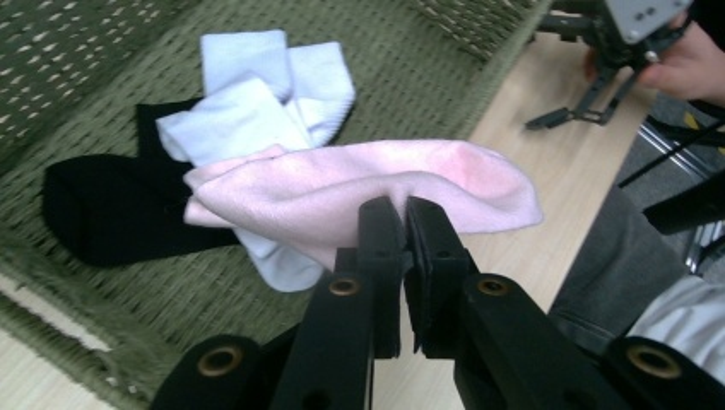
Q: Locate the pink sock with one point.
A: (368,190)
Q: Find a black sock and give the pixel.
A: (101,205)
